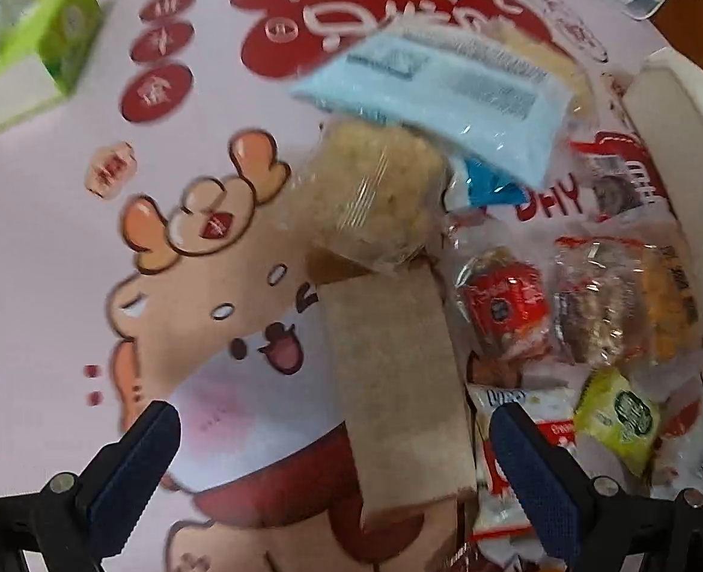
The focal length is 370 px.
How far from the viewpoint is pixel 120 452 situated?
0.241 feet

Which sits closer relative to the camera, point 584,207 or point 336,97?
point 336,97

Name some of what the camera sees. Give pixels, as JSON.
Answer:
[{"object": "round pink table", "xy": [2, 266]}, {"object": "green tissue box", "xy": [32, 50]}]

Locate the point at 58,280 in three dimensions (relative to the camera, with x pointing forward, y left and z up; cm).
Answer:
(16.2, 16.6, 0.5)

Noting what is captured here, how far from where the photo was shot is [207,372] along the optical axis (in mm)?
161

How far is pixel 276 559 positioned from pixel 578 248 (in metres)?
0.220

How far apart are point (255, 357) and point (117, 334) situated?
0.075m

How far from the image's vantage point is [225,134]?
0.651 ft

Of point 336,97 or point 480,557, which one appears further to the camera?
point 336,97

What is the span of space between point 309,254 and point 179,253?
0.068 metres

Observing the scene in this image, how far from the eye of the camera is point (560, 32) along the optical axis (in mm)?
293

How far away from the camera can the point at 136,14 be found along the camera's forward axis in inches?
9.15

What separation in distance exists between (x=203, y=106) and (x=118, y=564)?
27.6cm

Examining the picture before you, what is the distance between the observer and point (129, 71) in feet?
0.685

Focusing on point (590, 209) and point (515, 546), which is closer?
point (515, 546)

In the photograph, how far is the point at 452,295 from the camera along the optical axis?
0.607 ft

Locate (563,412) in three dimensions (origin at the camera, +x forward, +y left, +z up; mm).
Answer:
(157, -108, -62)

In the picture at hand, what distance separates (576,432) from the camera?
0.553 feet
